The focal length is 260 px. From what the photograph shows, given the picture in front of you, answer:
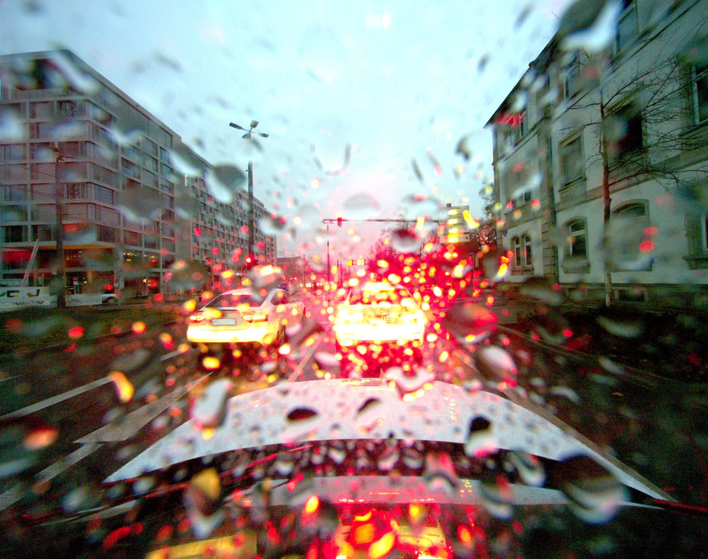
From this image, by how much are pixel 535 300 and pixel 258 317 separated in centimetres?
1477

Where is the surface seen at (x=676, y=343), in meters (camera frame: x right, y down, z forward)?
(5.44, 1.11, 4.54)

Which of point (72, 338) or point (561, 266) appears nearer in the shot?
point (72, 338)

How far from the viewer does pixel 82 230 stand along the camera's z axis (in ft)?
131

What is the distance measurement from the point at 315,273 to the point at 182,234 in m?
34.0

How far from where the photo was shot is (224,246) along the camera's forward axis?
2897 inches

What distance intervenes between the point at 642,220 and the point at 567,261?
345cm

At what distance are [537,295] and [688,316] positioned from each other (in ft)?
22.0

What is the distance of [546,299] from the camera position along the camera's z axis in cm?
1357

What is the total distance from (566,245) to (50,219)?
63427mm

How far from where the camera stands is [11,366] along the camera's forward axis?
17.4 feet

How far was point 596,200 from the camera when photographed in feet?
35.5

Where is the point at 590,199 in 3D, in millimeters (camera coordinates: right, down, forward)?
(9713, -3263, 11131)

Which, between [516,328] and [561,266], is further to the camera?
[561,266]

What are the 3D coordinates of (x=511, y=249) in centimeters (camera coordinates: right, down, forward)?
(974, -177, 1691)

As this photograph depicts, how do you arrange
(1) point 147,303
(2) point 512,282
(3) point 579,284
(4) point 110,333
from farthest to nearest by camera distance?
(1) point 147,303
(2) point 512,282
(3) point 579,284
(4) point 110,333

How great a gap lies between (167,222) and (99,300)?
3667cm

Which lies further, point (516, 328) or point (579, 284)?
point (579, 284)

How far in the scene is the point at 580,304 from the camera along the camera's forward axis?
11635mm

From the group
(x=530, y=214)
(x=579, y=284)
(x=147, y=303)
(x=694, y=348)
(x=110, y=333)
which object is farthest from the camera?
(x=147, y=303)

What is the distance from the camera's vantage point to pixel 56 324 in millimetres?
11549

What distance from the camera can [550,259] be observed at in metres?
13.3

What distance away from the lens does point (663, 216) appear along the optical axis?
8415 millimetres
